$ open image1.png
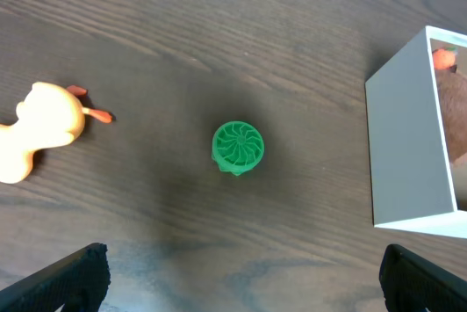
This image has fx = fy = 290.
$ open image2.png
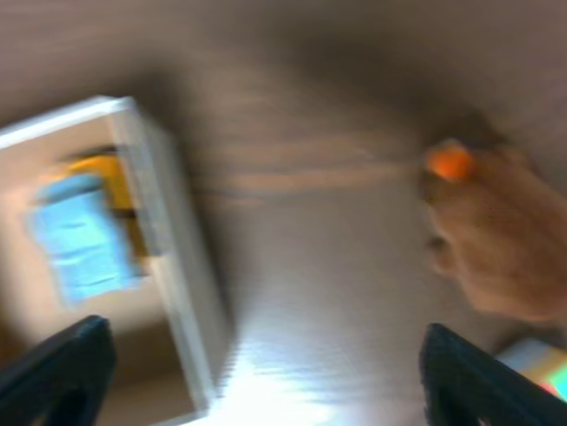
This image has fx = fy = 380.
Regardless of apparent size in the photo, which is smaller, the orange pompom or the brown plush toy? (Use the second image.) orange pompom
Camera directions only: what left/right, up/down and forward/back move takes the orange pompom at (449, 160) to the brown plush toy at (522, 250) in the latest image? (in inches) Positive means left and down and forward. -1.4, +2.4, -0.9
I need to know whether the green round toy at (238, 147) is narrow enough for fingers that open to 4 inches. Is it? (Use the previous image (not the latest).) yes
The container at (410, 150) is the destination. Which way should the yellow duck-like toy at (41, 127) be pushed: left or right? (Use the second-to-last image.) right
